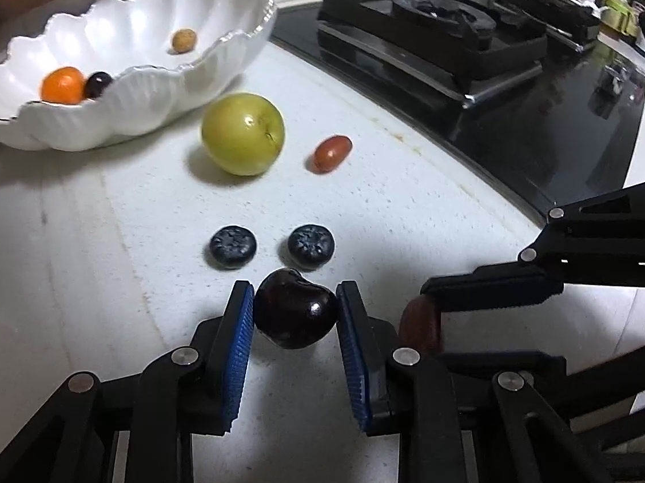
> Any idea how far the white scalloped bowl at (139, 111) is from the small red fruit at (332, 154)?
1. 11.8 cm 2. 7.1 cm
1. 11.8 cm
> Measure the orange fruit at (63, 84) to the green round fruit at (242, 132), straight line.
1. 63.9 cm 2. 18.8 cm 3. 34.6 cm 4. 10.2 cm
2. 18.8 cm
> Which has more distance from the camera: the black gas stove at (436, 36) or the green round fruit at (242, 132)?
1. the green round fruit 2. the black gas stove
2. the black gas stove
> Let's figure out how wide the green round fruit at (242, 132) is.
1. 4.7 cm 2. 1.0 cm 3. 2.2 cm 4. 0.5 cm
1. 4.7 cm
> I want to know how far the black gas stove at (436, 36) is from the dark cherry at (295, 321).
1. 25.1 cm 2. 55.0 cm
1. 25.1 cm
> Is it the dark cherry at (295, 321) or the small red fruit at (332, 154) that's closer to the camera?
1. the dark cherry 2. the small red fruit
1. the dark cherry
